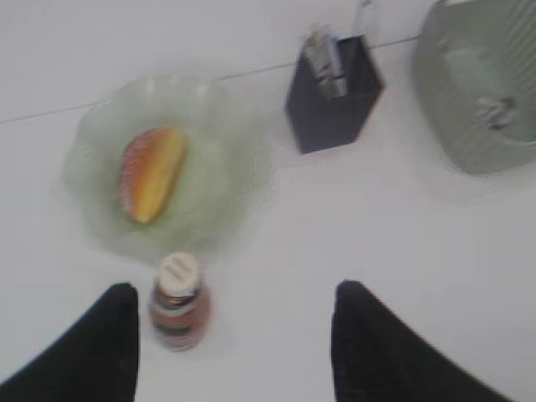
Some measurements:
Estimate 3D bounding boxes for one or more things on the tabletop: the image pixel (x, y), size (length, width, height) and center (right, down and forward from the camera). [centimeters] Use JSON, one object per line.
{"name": "black pen holder", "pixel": [317, 123], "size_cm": [8.3, 8.2, 10.2], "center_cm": [6.9, -11.6, 61.6]}

